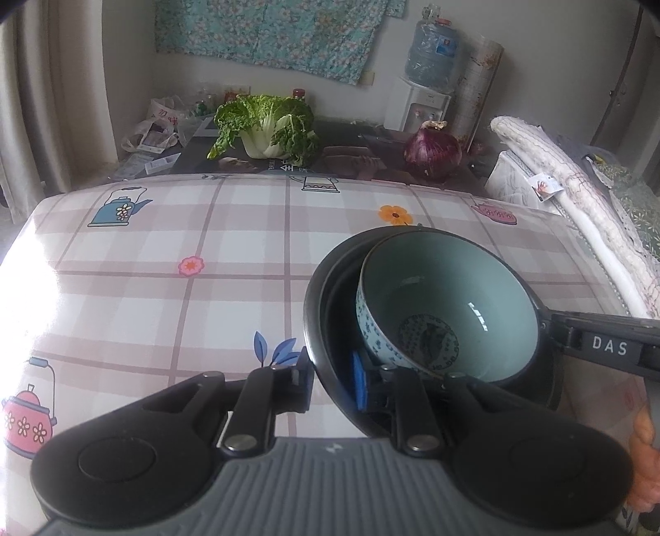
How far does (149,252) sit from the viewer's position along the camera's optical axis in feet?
0.732

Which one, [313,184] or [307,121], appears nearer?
[313,184]

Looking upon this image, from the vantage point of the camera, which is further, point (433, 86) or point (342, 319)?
point (433, 86)

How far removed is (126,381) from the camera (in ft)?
0.504

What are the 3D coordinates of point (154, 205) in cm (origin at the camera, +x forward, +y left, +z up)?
(26.3, 17.8, 7.6)

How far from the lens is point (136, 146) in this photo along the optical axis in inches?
47.19

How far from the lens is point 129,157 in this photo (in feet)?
3.849

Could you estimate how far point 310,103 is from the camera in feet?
5.358

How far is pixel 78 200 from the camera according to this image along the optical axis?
0.255m

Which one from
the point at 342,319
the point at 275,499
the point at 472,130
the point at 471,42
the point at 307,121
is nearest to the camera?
the point at 275,499

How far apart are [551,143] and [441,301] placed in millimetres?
574

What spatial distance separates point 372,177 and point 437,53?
1383mm

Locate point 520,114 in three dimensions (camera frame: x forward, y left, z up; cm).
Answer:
(160.4, -129.8, 115.5)

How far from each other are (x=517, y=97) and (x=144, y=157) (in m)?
2.255

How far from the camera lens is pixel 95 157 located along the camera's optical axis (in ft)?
3.557

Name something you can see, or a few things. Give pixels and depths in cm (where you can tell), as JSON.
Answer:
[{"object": "pale green ceramic bowl", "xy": [450, 289], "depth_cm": 20.4}, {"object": "dark metal bowl", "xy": [318, 305], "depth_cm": 15.7}, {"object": "checked tablecloth", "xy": [165, 256], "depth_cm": 22.4}, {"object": "red onion", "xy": [431, 151], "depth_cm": 43.3}, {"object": "water dispenser", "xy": [421, 99]}, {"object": "rolled white quilt", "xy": [578, 198], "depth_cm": 39.7}]

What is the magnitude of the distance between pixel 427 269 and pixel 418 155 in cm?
31.7

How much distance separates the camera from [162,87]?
4.430 feet
